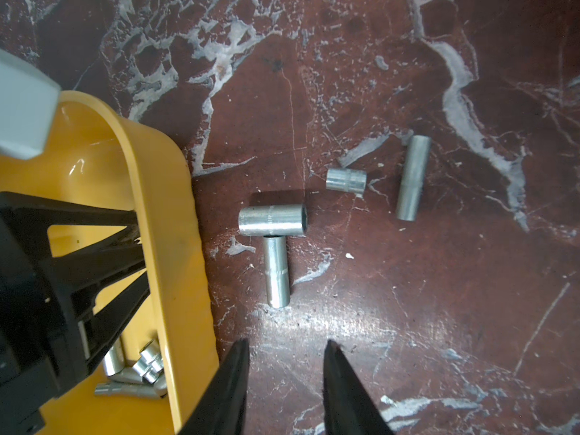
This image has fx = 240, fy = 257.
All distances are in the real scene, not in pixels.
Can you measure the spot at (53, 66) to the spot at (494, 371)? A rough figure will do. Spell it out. forty-two centimetres
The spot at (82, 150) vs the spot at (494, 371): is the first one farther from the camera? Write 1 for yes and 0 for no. 1
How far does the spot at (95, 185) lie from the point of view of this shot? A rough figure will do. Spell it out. twenty-two centimetres
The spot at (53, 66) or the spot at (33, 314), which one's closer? the spot at (33, 314)
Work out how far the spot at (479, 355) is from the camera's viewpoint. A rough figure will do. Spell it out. sixteen centimetres
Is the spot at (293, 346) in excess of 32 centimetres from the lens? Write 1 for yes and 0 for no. 0
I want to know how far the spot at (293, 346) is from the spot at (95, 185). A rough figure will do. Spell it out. twenty-two centimetres
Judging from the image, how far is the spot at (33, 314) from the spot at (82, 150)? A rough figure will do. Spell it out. seventeen centimetres
